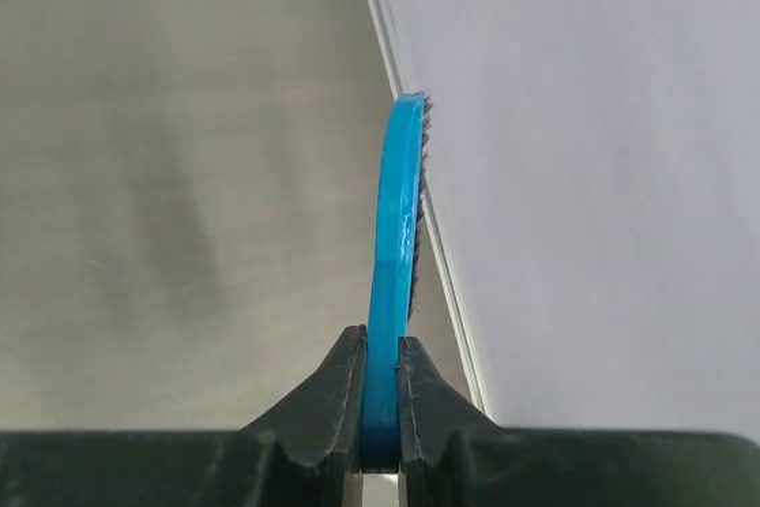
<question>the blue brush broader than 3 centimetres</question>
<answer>no</answer>
